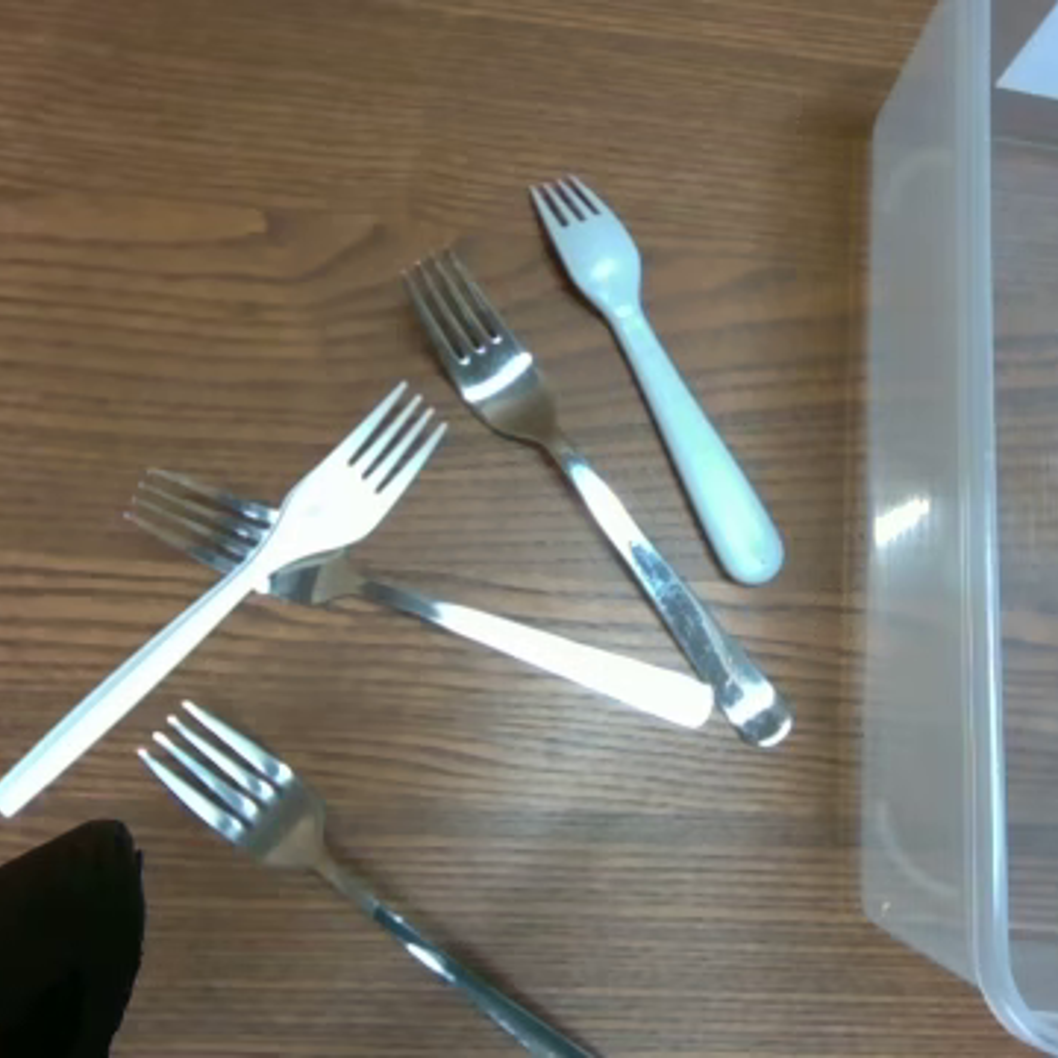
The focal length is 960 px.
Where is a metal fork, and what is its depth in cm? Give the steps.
Position in the image: (486, 362)
Opposite edges: (416, 264), (765, 744)
Size in pixels = √((765 - 416)² + (744 - 264)²) = 593 px
Physical size ≈ 19.8 cm
Depth = focal length × physical size / size in pixels = 960 × 19.8 / 593 = 32.1 cm
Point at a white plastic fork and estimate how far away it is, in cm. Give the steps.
Position in the image: (592, 239)
Opposite edges: (561, 180), (762, 582)
Size in pixels = √((762 - 561)² + (582 - 180)²) = 449 px
Physical size ≈ 15.8 cm
Depth = focal length × physical size / size in pixels = 960 × 15.8 / 449 = 33.8 cm
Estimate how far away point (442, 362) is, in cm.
32.0
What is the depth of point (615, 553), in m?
0.314
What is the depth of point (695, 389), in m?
0.332
